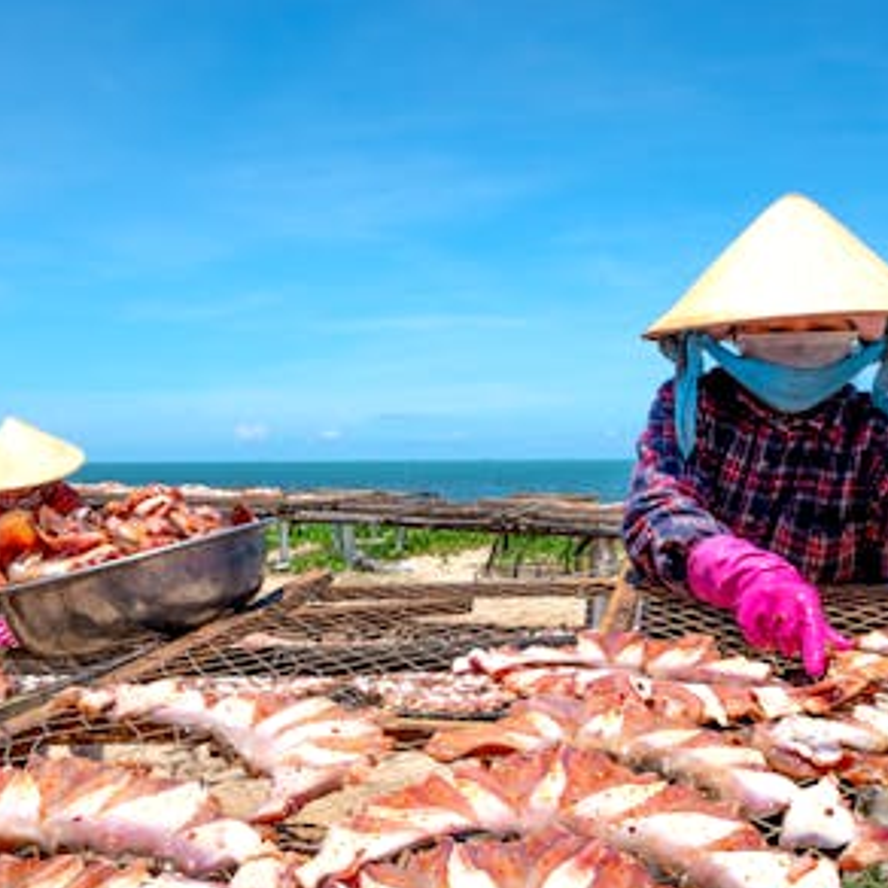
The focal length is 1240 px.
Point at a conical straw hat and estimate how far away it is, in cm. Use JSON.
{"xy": [795, 278], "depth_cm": 172.0}
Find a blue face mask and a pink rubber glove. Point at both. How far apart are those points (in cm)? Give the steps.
Blue face mask: pixel (807, 384), depth ≈ 181.2 cm
Pink rubber glove: pixel (764, 597), depth ≈ 151.4 cm
Offset across the image ≈ 32.2 cm
Depth offset = 181.2 − 151.4 = 29.8 cm
Straight-line distance = √(offset across the image² + depth offset²) = √(32.2² + 29.8²) = 43.9 cm
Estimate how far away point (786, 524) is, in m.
1.959
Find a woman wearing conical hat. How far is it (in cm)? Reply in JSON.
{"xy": [816, 451], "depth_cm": 192.8}
